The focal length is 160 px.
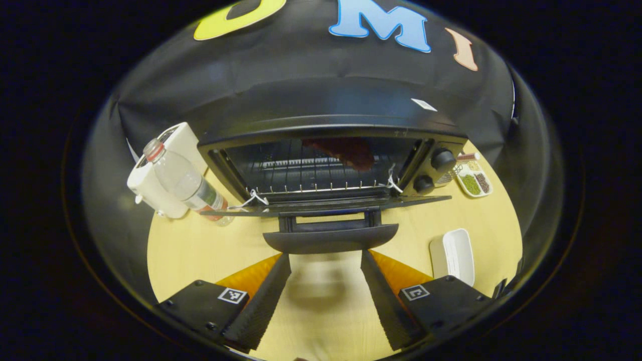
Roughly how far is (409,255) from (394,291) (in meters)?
0.196

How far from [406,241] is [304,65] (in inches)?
21.94

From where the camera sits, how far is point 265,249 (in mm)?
236

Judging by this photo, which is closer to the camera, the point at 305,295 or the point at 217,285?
the point at 217,285

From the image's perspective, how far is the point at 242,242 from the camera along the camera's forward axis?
0.804ft

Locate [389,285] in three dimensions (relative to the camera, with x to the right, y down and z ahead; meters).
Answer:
(0.044, 0.073, 0.077)

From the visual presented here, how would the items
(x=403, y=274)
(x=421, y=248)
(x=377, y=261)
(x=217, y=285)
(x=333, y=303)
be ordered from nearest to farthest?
(x=217, y=285) < (x=403, y=274) < (x=377, y=261) < (x=333, y=303) < (x=421, y=248)

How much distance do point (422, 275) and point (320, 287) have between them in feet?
0.570

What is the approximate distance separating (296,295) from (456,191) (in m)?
0.424

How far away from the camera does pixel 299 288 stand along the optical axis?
7.81 inches

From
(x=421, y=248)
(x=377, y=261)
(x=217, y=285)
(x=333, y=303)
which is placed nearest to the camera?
(x=217, y=285)

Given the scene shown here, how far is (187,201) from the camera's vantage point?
177 mm

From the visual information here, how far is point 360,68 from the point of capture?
363 millimetres

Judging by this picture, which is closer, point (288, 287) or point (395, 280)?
point (395, 280)

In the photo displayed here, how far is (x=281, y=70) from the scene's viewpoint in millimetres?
345

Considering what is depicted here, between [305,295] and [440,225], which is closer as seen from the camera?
[305,295]

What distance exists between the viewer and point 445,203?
0.277 metres

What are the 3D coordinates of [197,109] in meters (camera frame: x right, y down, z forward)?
(-0.428, -0.300, 0.368)

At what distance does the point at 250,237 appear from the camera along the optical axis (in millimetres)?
252

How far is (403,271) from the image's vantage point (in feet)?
0.302

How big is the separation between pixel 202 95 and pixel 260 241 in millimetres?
542

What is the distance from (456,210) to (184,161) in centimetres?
53.3

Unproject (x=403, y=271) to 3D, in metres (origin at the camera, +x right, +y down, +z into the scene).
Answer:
(0.061, 0.073, 0.092)
